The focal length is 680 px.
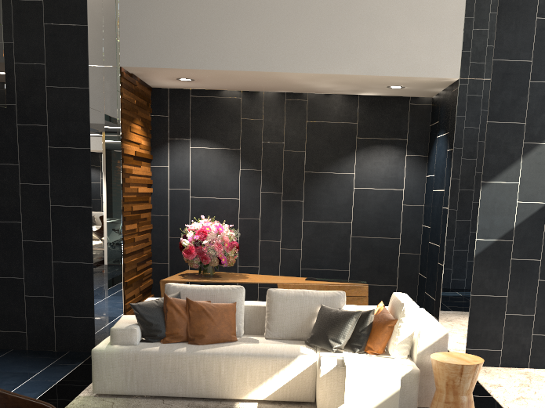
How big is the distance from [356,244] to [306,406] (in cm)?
310

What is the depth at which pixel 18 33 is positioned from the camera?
683 centimetres

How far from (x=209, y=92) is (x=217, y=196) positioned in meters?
1.16

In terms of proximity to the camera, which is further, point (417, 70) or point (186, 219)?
point (186, 219)

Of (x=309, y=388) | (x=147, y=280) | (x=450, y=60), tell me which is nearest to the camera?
(x=309, y=388)

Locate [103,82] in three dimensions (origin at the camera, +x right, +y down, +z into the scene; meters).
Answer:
(-1.61, -1.12, 6.81)

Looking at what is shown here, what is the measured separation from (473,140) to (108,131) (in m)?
3.51

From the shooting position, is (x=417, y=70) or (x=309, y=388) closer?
(x=309, y=388)

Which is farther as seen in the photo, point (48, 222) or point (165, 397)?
point (48, 222)

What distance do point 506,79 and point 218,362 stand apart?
3837 millimetres

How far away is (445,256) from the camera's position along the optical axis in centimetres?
672

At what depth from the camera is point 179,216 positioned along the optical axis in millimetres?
8104

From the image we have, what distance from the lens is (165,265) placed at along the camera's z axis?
8.12 m

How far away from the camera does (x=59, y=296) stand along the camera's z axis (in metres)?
6.86

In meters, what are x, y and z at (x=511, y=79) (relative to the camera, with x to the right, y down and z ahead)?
(2.26, -1.15, 6.67)

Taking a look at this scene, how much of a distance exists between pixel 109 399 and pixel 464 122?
4162mm

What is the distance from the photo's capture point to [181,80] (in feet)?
24.6

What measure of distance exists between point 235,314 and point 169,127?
10.0 ft

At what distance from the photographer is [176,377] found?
5.28 metres

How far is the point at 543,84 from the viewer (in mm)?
6659

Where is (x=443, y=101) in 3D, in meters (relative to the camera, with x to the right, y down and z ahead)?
(1.78, -1.04, 7.34)

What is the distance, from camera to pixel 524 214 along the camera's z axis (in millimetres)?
6683

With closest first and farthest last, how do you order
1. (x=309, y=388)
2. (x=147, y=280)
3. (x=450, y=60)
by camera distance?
(x=309, y=388), (x=450, y=60), (x=147, y=280)
